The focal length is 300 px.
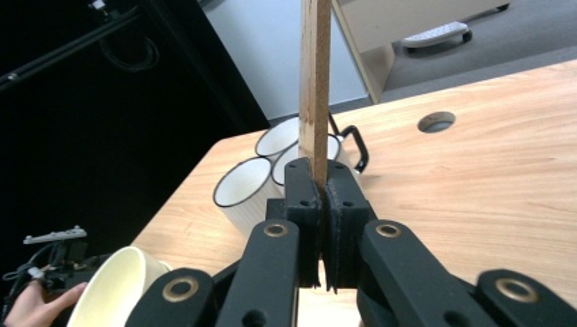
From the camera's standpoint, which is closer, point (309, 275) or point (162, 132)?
point (309, 275)

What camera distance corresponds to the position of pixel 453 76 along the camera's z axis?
1481 mm

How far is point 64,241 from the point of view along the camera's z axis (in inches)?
17.22

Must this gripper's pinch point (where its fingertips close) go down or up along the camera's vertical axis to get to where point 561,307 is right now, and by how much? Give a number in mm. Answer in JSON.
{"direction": "down", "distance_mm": 16}

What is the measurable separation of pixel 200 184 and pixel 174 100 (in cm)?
113.1

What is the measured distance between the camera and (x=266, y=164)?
0.381 m

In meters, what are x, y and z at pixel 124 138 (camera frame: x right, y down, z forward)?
(-0.775, -0.123, 1.400)

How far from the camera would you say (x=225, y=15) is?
166.2 centimetres

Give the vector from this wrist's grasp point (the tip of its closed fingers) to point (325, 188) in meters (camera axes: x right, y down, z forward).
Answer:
(0.003, 0.000, -0.019)

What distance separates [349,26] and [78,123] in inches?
52.17

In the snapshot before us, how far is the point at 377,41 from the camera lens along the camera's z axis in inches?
57.60

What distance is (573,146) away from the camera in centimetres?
28.8

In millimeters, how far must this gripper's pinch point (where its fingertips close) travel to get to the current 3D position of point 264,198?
229

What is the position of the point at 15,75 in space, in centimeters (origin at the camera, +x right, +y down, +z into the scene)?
(-101.3, -33.0, 109.5)

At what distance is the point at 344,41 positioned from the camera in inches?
59.60

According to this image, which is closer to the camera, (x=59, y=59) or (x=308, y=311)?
(x=308, y=311)

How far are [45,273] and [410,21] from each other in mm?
1519

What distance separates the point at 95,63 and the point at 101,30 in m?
0.155

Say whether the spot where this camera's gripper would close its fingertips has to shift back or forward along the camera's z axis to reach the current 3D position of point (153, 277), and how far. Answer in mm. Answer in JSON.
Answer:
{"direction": "forward", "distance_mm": 161}

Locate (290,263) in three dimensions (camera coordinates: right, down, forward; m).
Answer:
(0.001, 0.021, 0.061)

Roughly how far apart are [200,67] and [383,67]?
1072 millimetres

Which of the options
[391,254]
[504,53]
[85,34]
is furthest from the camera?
[504,53]

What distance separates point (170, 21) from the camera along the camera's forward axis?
1468mm

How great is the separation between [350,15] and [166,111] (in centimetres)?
105.8

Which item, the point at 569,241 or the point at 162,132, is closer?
the point at 569,241

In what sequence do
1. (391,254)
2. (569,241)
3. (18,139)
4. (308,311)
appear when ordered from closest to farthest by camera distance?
(391,254)
(569,241)
(308,311)
(18,139)

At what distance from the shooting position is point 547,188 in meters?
0.270
